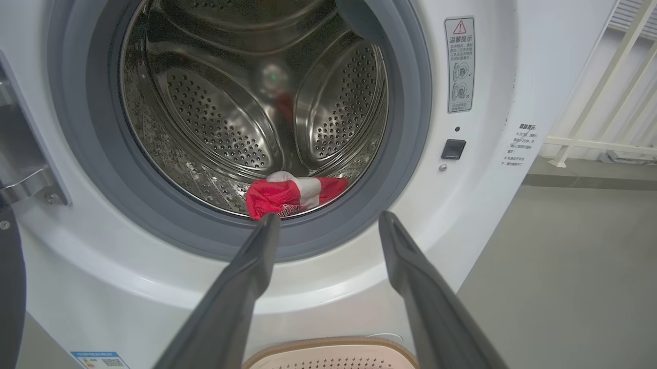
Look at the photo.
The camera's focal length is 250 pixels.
At what distance from the camera does the surface at [281, 124] appear? Answer in centimeters. Round it. Write numbers in words.
sixty-one centimetres

Looking at this photo, is the surface at [146, 246] or the surface at [361, 278] farther from where the picture was taken?
the surface at [361, 278]

i need the depth for the surface at [271, 138]
Answer in centimeters. Round it. Write numbers in words.
sixty-three centimetres

Identify the one closer to the camera: the surface at [549, 44] or the surface at [341, 227].
the surface at [549, 44]

Find the real distance, not the image one, between the surface at [281, 124] and the surface at [341, 227]. Answer in centimeters. Round it. Write numbers in words.
thirty-nine centimetres

Tell me how far into the scene the surface at [175, 116] sits, measured from the camera. Answer in centimeters. Round it. Write numbers in words.
fifty-five centimetres

